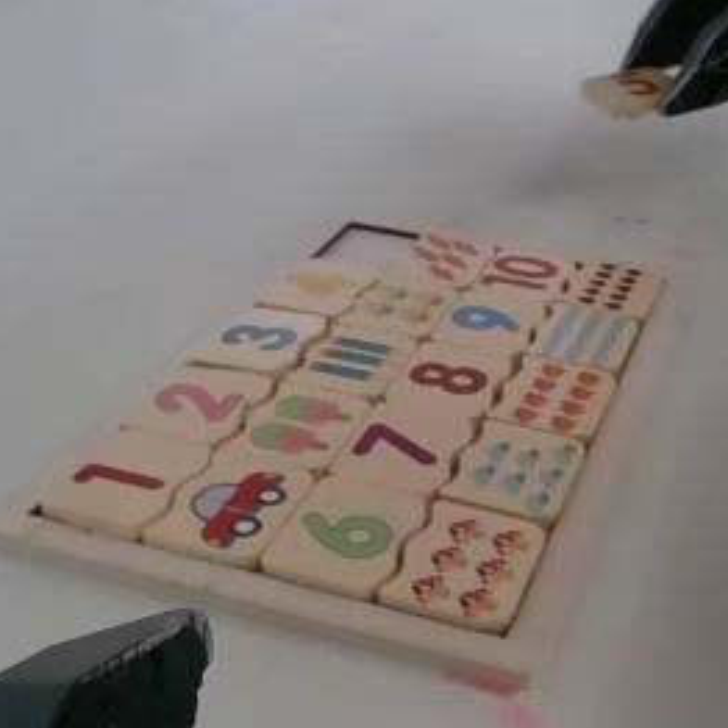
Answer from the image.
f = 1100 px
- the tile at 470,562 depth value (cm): 24.1
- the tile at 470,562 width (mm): 28
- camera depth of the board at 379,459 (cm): 26.9
